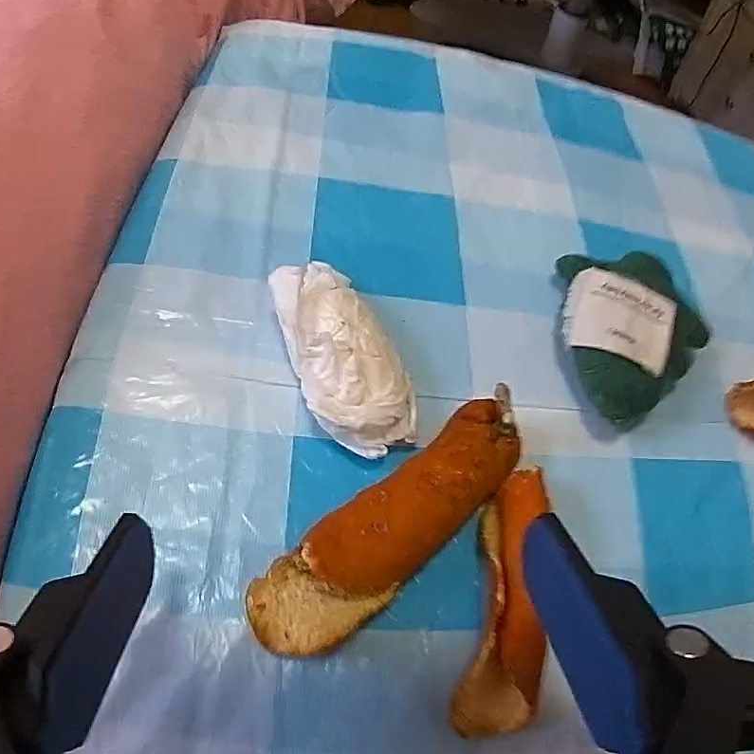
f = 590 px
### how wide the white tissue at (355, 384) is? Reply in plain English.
The width of the white tissue at (355, 384) is 3.0 centimetres.

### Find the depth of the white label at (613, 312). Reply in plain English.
The range from the camera to the white label at (613, 312) is 17.9 centimetres.

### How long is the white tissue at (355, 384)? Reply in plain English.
Physically, the white tissue at (355, 384) is about 6.1 centimetres in length.

